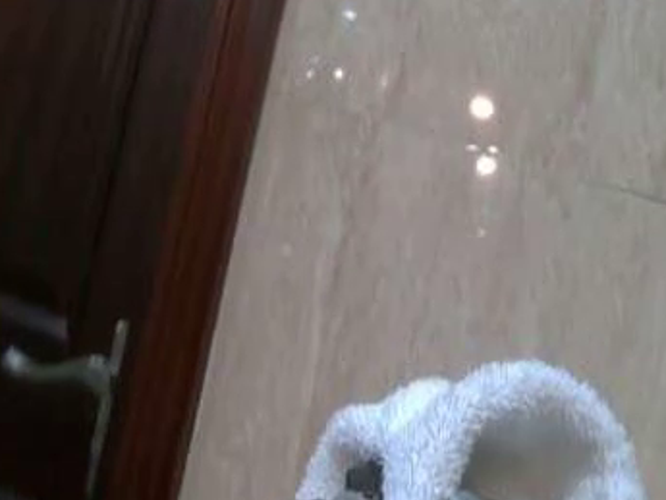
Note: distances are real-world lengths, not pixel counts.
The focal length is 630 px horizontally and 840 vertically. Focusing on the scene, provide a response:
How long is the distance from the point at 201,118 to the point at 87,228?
0.689 ft

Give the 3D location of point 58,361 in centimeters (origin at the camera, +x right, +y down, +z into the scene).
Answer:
(-27.6, 8.6, 64.6)

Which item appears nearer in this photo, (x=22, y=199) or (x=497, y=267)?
(x=497, y=267)

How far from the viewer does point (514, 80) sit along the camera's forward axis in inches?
18.86

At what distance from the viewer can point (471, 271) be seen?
0.47 m

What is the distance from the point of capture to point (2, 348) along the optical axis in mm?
660

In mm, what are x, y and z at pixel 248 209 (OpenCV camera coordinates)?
(-67, -24, 512)

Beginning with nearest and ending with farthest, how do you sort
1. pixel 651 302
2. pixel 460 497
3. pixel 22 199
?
pixel 460 497, pixel 651 302, pixel 22 199

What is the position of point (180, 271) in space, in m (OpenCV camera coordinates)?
(-0.119, 0.013, 0.501)

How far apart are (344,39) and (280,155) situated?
8.8cm

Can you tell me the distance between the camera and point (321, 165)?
505mm

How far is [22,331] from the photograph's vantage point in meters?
0.66

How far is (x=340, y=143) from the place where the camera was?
504 millimetres

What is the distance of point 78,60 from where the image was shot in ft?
2.21

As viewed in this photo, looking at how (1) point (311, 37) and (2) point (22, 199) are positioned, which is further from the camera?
(2) point (22, 199)

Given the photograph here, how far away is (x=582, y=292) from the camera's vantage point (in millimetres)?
447

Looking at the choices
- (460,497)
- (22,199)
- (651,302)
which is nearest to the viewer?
(460,497)

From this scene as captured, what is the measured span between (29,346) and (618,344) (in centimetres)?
55.8

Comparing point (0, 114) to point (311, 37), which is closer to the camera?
point (311, 37)

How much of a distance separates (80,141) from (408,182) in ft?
1.21

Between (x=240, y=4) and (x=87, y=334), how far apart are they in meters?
0.30

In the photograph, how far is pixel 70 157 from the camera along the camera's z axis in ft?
2.19

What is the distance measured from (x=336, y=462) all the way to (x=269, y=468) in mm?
290
